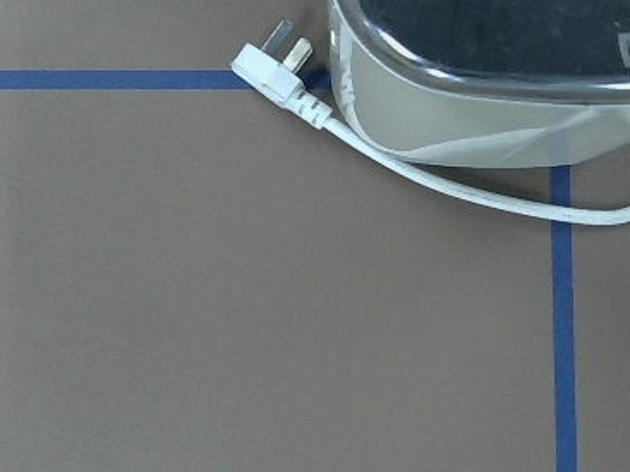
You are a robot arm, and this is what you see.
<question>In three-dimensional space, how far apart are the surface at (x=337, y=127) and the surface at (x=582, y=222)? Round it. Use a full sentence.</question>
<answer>The surface at (x=582, y=222) lies at a distance from the surface at (x=337, y=127) of about 13cm.</answer>
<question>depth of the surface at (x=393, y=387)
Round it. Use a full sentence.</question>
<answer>The distance from the camera to the surface at (x=393, y=387) is 39cm.</answer>
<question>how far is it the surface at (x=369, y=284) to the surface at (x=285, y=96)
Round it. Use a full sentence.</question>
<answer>Measured point to point, the surface at (x=369, y=284) and the surface at (x=285, y=96) are 10cm apart.</answer>
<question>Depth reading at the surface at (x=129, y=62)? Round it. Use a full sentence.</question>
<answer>Relative to the camera, the surface at (x=129, y=62) sits at a depth of 41cm.</answer>
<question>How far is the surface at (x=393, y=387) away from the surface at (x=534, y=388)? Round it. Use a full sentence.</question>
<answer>Measured point to point, the surface at (x=393, y=387) and the surface at (x=534, y=388) are 7cm apart.</answer>
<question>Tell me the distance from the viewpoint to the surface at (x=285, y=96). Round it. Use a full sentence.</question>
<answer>The image puts the surface at (x=285, y=96) at a depth of 38cm.</answer>
